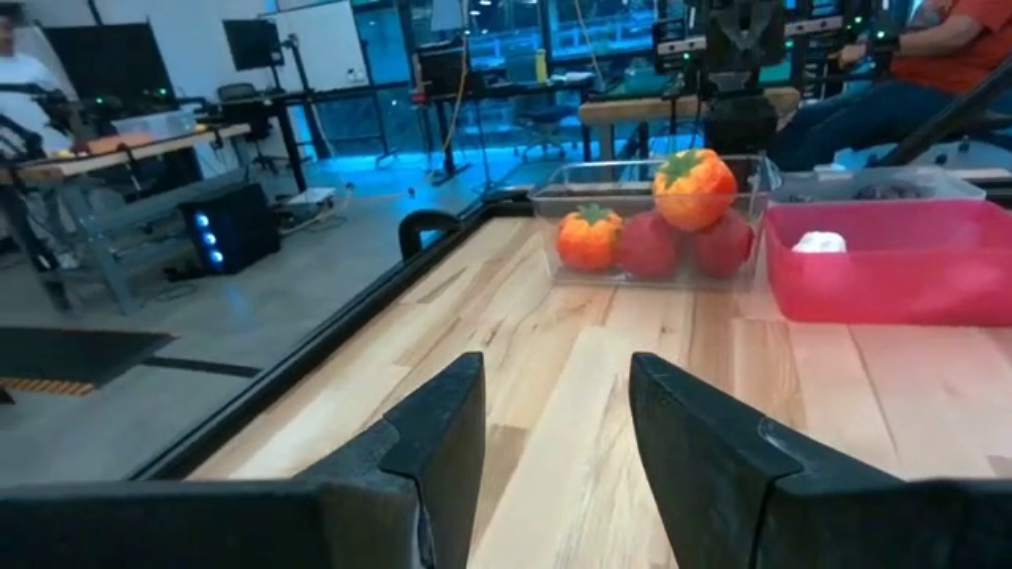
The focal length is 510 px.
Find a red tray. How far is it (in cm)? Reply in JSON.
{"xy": [922, 271], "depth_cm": 38.8}
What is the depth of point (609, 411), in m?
0.36
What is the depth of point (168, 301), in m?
3.02
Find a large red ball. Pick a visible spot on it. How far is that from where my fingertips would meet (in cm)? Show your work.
Where the fingertips would meet: pixel (558, 379), depth ~ 11.0 cm
Large red ball: pixel (649, 242), depth ~ 50.9 cm
Ahead = object depth - fingertip depth = 50.9 - 11.0 = 39.9 cm
Right of the fingertips ~ 12.7 cm
Down from the fingertips ~ -6.6 cm
Distance = sqrt(ahead**2 + right**2 + down**2) = sqrt(39.9**2 + 12.7**2 + (-6.6)**2) = 42.4 cm
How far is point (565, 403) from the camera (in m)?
0.38
